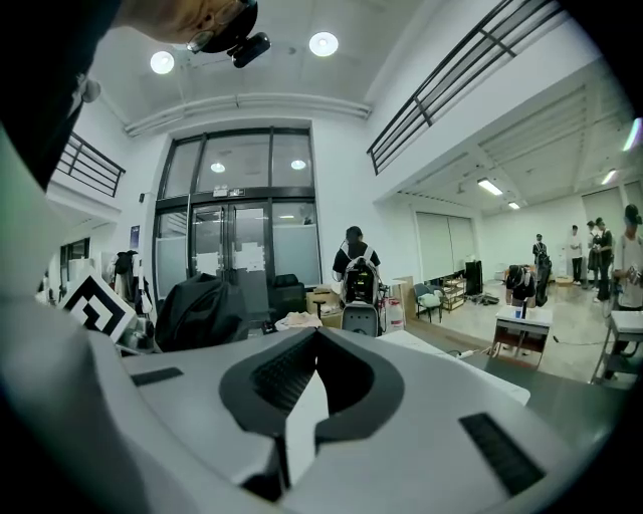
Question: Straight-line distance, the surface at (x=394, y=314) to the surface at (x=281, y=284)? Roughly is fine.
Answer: approx. 1.7 m

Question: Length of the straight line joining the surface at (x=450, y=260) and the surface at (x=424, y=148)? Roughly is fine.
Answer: approx. 3.6 m

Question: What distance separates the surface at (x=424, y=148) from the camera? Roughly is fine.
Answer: approx. 1.6 m

